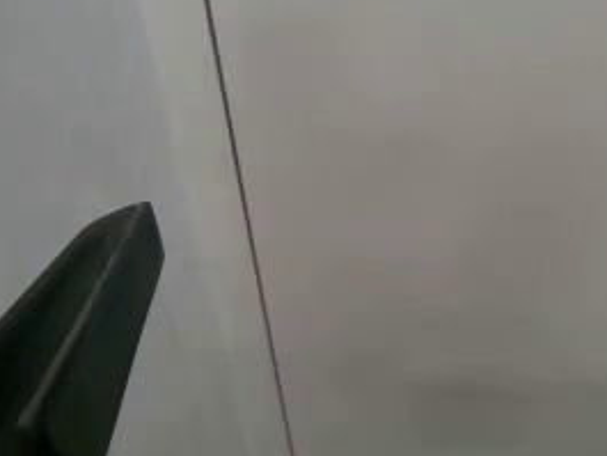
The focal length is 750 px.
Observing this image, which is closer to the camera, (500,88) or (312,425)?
(500,88)

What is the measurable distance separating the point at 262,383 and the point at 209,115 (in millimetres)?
224

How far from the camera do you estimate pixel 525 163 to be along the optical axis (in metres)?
0.395

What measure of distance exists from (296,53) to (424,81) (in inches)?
2.52

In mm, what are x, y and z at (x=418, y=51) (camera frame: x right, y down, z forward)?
(56, -84, 357)

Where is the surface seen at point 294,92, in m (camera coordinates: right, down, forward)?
(-0.004, -0.067, 0.378)

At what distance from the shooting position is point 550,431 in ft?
1.856

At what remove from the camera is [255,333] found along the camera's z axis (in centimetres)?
50.6

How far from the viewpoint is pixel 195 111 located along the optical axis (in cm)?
39.8

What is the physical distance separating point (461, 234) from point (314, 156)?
100 millimetres

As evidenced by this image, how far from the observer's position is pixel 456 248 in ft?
1.449

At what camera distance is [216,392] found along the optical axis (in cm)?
50.3

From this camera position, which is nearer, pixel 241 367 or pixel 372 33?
pixel 372 33

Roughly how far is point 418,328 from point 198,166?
7.18 inches

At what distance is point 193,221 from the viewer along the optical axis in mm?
445

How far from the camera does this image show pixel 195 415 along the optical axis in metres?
0.461

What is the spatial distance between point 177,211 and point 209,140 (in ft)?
0.148

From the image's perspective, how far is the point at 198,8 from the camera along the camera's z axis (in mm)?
358

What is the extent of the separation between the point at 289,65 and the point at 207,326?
189 millimetres

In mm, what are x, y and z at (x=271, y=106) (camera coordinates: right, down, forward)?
(-15, -61, 386)
